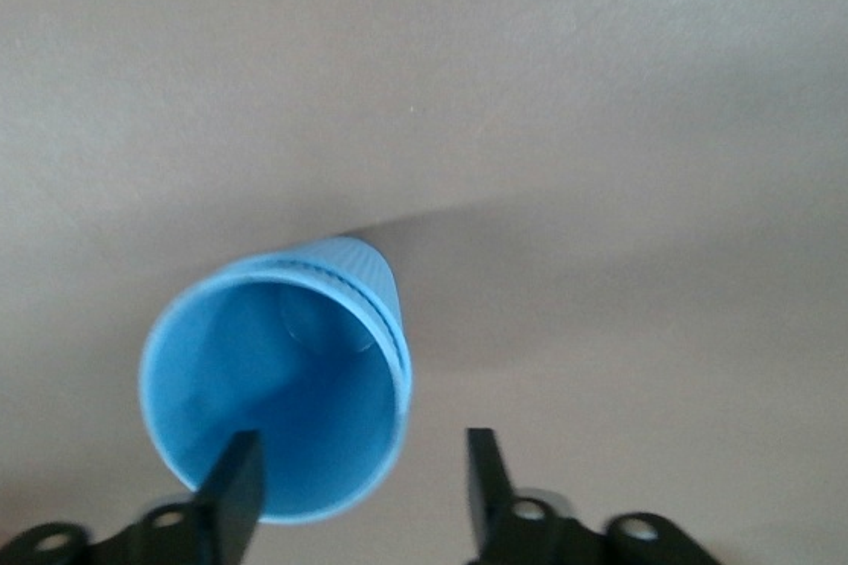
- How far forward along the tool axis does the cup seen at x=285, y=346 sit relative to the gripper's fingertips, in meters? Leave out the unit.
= 0.119
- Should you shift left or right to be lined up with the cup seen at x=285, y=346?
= left
